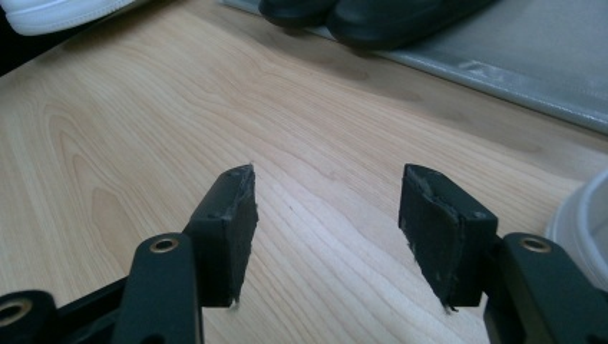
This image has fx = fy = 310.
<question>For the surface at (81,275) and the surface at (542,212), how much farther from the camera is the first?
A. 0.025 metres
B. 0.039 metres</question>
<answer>B.</answer>
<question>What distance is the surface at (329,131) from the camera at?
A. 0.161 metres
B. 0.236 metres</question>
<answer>B.</answer>
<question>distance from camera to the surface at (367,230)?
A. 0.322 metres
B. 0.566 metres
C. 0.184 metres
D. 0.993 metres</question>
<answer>C.</answer>
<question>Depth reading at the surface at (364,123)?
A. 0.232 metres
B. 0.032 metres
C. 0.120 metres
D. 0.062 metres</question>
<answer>A.</answer>
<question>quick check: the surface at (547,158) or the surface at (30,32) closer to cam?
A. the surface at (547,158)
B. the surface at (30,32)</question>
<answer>A.</answer>
